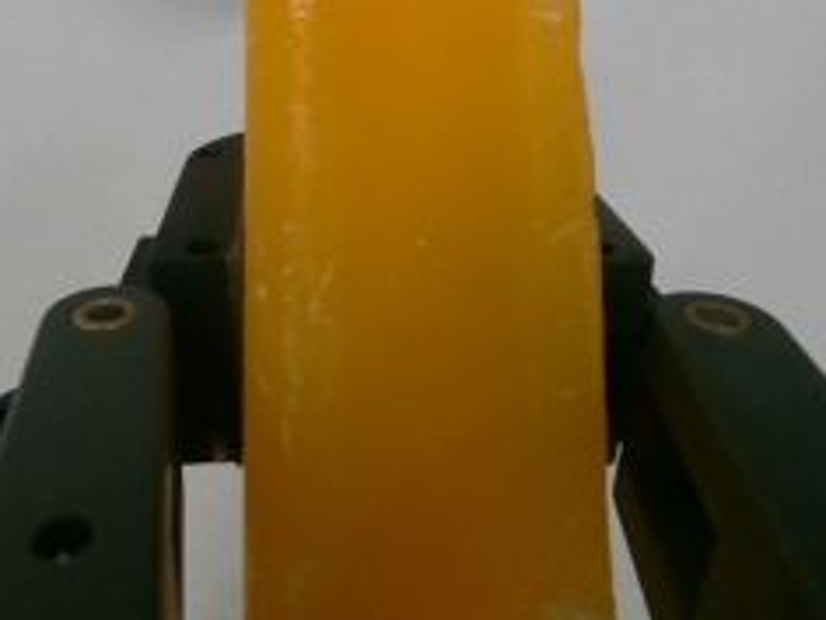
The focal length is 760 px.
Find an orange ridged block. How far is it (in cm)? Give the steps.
Position in the image: (428, 408)
Endpoints: (246, 217), (593, 217)
Size in pixels = 593 - 246 = 347 px
Physical size ~ 3.4 cm
Depth = focal length * physical size / size in pixels = 760 * 3.4 / 347 = 7.4 cm
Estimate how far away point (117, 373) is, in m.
0.068
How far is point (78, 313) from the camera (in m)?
0.077
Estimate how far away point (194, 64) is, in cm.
22.4
